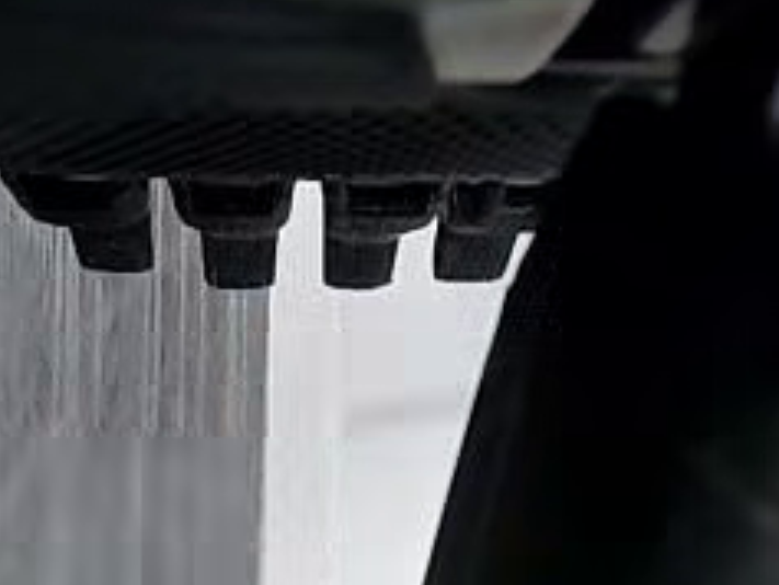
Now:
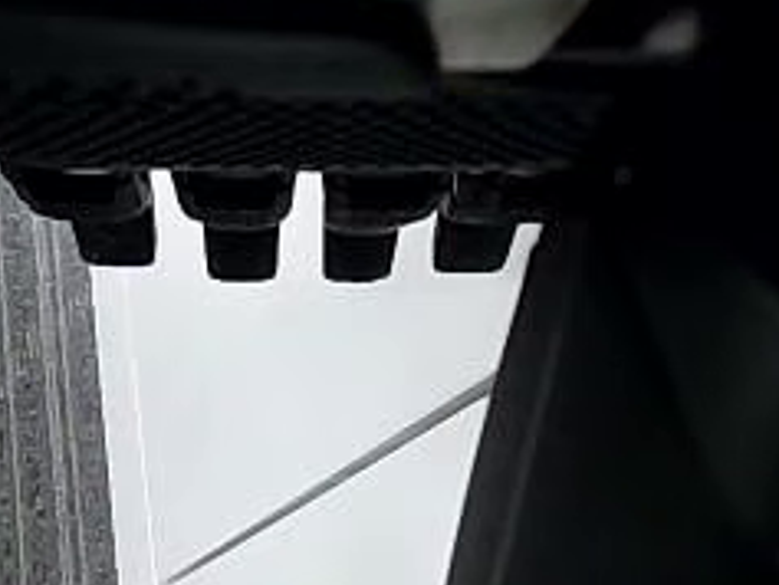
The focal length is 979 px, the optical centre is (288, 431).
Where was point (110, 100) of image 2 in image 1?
on the gripper
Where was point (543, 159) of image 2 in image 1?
on the gripper
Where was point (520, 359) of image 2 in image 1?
on the gripper
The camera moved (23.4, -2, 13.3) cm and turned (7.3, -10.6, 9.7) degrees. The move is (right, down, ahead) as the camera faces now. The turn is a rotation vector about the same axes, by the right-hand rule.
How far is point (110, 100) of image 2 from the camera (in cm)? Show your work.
Same point in image 1: it moves with the camera, so can't triangulate
Depth by eye ~ 6.0 cm
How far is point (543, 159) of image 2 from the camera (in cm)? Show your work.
Same point in image 1: it moves with the camera, so can't triangulate
Depth by eye ~ 6.2 cm
